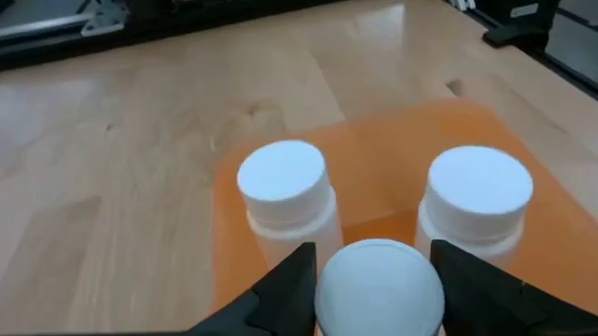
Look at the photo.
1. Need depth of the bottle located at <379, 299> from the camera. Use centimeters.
8.6 cm
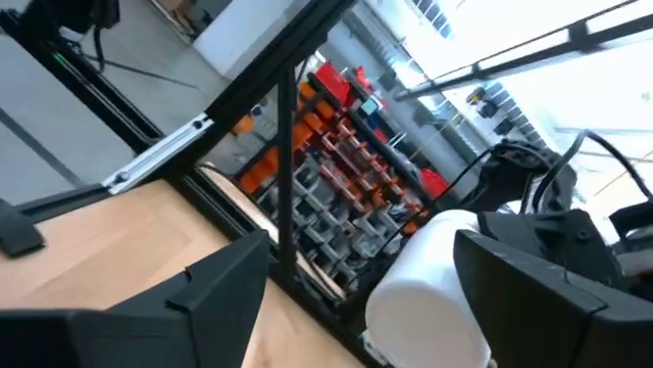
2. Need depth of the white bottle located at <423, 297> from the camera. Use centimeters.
12.0 cm
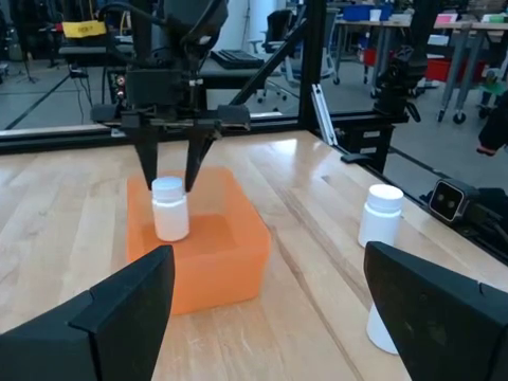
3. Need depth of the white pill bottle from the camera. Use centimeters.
38.4 cm
